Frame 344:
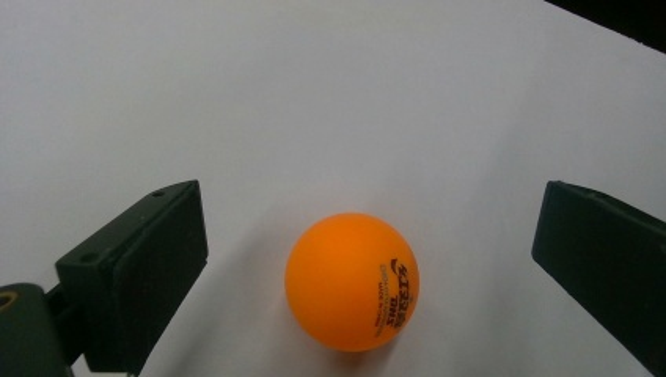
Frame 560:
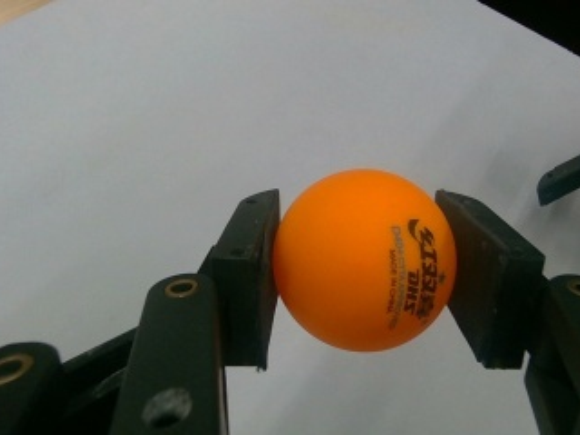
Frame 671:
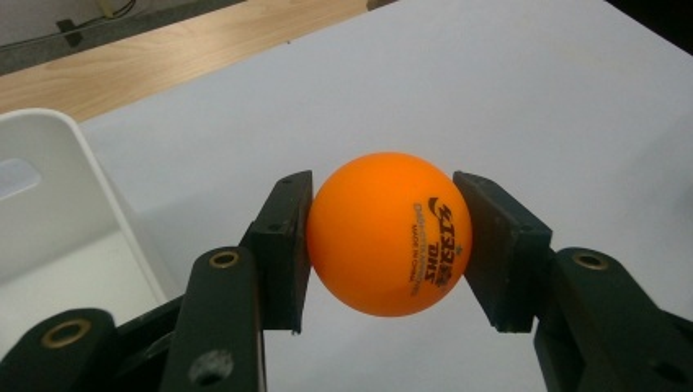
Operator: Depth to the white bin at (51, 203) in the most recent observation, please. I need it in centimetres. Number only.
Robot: 19.3
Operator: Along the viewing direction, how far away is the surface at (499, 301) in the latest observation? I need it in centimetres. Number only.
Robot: 7.7
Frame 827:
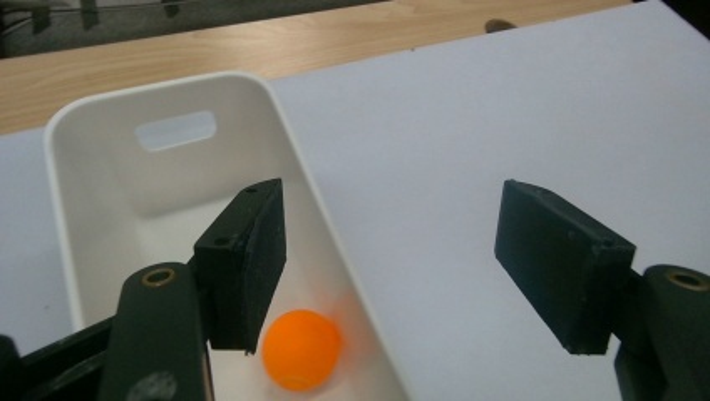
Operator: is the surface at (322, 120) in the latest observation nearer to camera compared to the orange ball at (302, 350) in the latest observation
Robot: no
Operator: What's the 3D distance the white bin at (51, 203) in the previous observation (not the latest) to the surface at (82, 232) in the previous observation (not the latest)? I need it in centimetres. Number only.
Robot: 3.0
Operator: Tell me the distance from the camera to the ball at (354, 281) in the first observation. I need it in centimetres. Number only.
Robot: 8.6
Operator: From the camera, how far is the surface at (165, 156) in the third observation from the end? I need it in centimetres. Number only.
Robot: 25.4
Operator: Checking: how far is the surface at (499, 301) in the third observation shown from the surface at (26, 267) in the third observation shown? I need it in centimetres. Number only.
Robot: 25.8
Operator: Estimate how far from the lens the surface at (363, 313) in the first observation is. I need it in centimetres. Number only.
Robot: 8.6
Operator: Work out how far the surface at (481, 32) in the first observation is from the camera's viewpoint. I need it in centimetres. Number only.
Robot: 21.4
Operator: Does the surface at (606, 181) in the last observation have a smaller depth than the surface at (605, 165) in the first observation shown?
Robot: no
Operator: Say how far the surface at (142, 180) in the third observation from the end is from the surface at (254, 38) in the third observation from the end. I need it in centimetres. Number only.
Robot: 15.2
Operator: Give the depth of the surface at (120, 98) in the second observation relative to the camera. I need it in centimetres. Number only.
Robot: 27.1
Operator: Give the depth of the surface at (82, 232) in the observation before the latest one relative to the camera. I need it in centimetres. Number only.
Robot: 21.6
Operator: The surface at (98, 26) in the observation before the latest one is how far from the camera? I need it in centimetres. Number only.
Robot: 134.2
